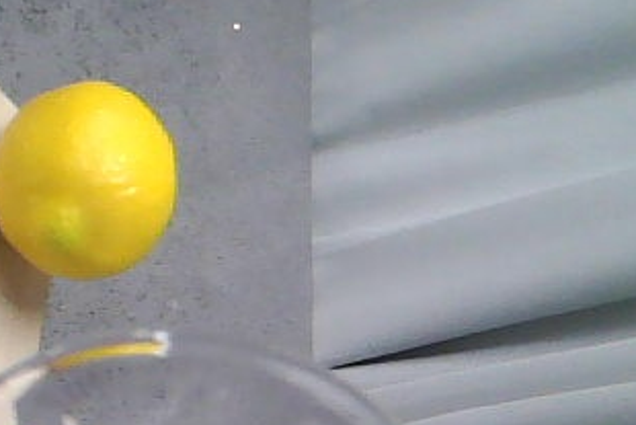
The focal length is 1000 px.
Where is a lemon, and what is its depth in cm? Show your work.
Position in the image: (83, 163)
Opposite edges: (83, 83), (83, 278)
Size in the image = 278 - 83 = 195 px
True size ≈ 6.7 cm
Distance = focal length × true size / size in the image = 1000 × 6.7 / 195 = 34.4 cm
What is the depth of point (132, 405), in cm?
11.6
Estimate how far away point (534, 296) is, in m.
0.64
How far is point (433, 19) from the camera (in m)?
0.78
